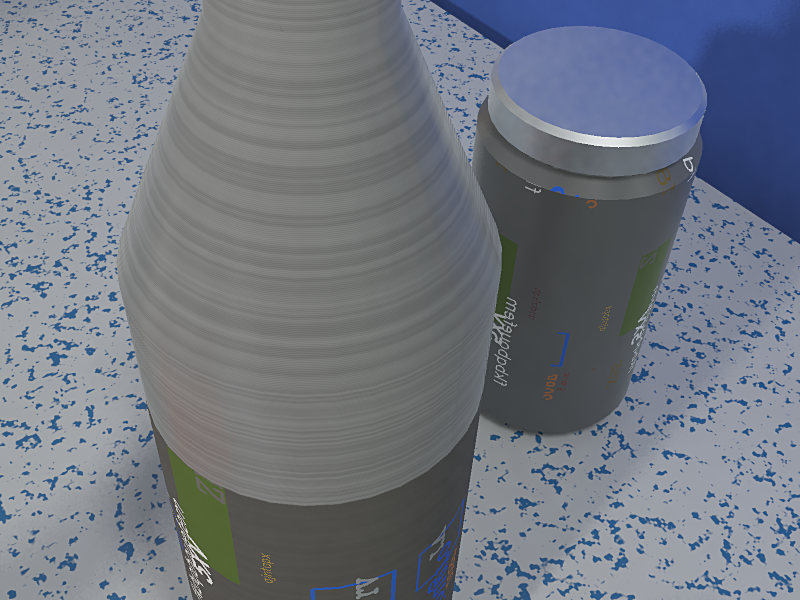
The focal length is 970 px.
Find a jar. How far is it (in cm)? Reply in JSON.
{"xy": [581, 213], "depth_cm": 30.8}
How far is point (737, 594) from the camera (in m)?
0.347
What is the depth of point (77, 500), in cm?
36.5
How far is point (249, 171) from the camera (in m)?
0.154
